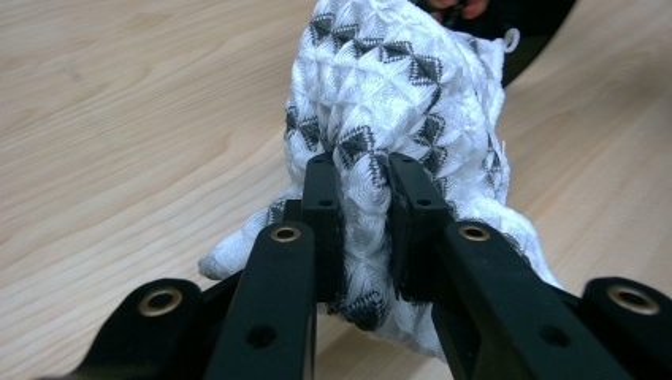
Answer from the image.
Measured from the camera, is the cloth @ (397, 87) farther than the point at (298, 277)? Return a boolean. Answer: true
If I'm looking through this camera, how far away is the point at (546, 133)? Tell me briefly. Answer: Looking through the camera, the point at (546, 133) is about 26.8 centimeters away.
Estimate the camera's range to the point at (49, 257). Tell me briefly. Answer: The point at (49, 257) lies at roughly 18.1 centimeters from the camera.
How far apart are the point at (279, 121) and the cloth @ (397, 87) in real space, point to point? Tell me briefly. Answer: The real-world distance between the point at (279, 121) and the cloth @ (397, 87) is approximately 16.0 centimeters.
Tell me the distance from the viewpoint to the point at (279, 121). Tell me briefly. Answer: The depth of the point at (279, 121) is 25.0 centimeters.
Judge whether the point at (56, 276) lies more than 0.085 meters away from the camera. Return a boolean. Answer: true
